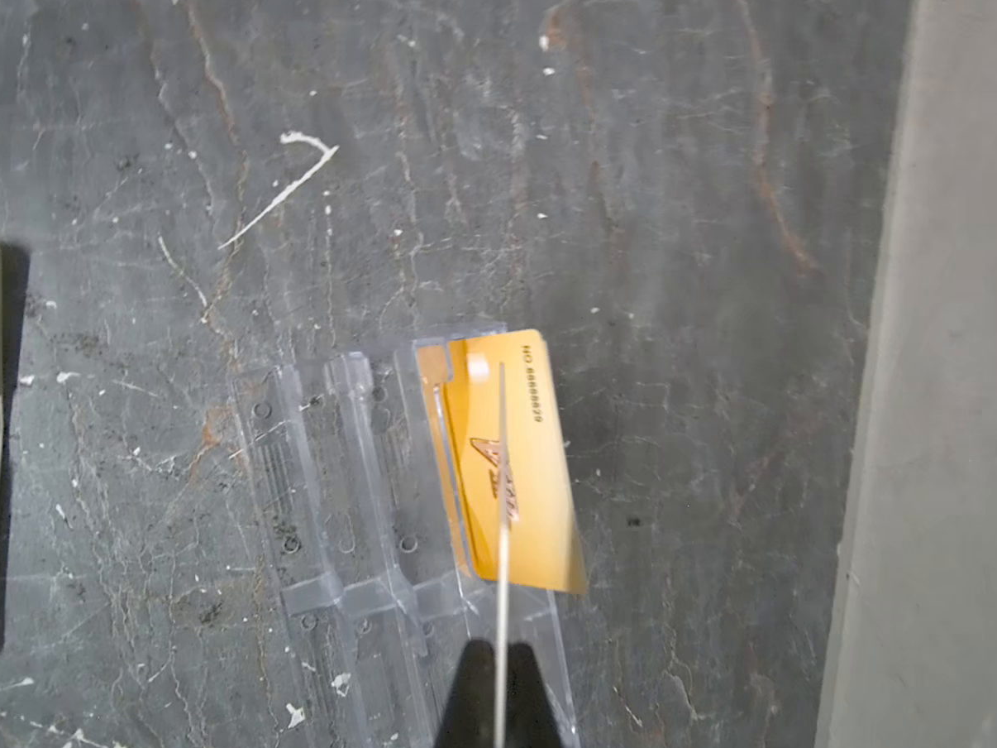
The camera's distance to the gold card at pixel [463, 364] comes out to 0.194 meters.
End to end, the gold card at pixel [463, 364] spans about 0.082 meters.
